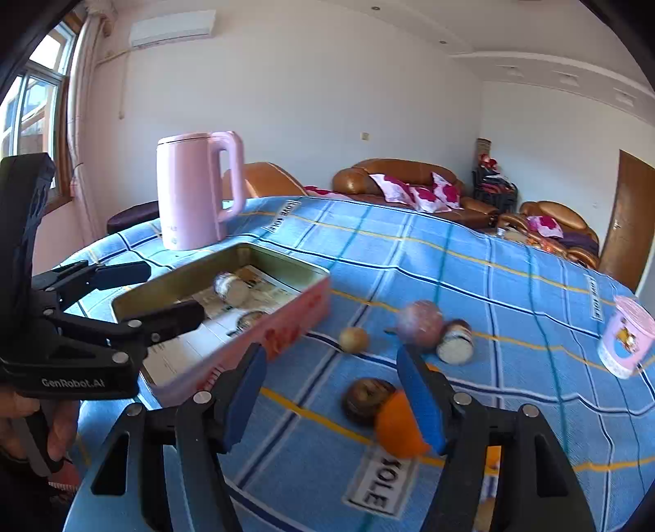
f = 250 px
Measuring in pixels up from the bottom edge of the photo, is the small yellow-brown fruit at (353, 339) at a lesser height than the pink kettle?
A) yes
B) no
A
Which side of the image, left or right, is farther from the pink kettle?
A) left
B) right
B
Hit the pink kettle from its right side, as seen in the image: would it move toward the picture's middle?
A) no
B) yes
A
